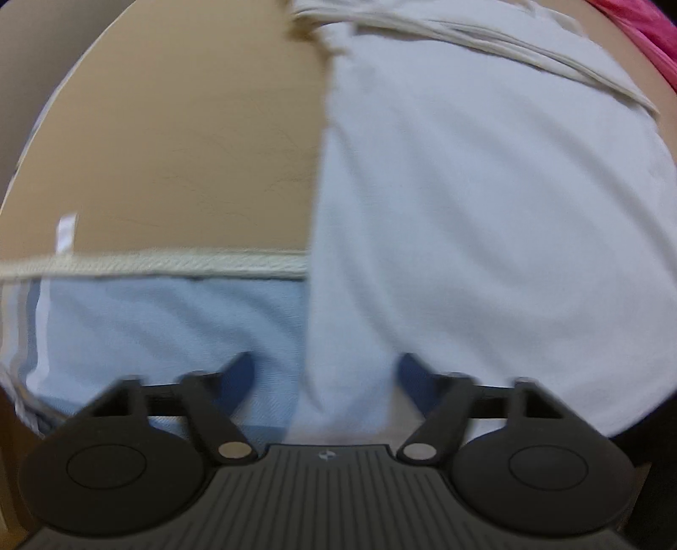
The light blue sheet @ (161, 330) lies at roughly 15.7 centimetres from the camera.
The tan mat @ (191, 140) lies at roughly 18.9 centimetres from the camera.
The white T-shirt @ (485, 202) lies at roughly 16.6 centimetres from the camera.
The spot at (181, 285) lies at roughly 16.3 centimetres from the camera.
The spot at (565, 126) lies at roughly 18.8 centimetres from the camera.
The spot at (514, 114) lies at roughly 18.9 centimetres from the camera.
